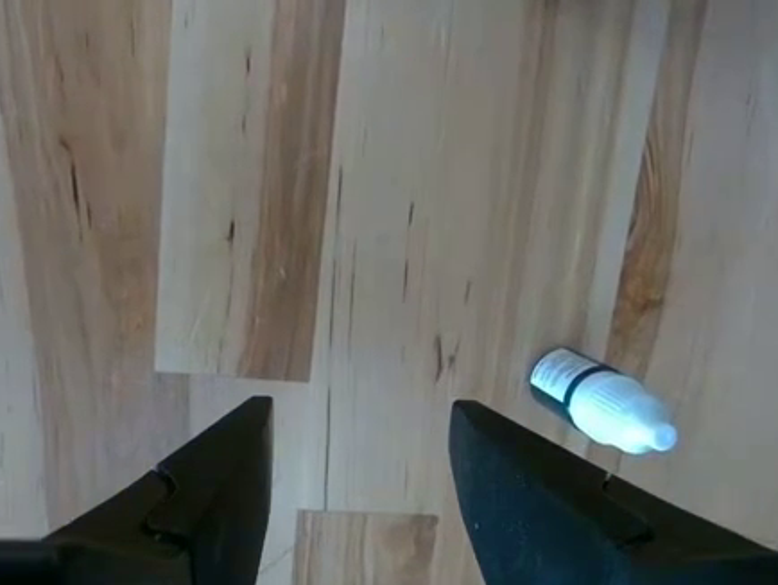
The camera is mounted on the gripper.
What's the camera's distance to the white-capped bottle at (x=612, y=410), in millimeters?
139
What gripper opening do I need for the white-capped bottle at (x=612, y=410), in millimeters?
17
